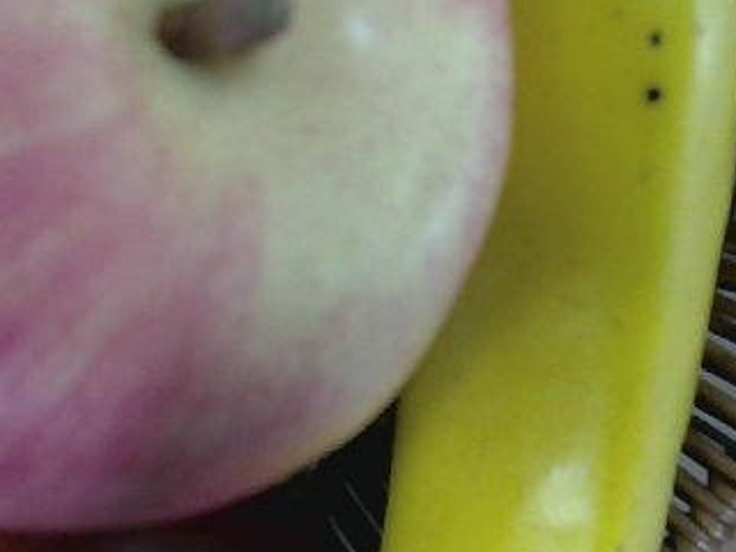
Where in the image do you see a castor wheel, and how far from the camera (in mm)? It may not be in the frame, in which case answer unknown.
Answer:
unknown
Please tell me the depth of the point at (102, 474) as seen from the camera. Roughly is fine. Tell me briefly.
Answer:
About 86 mm.
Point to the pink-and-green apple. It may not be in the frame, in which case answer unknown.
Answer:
(47, 109)
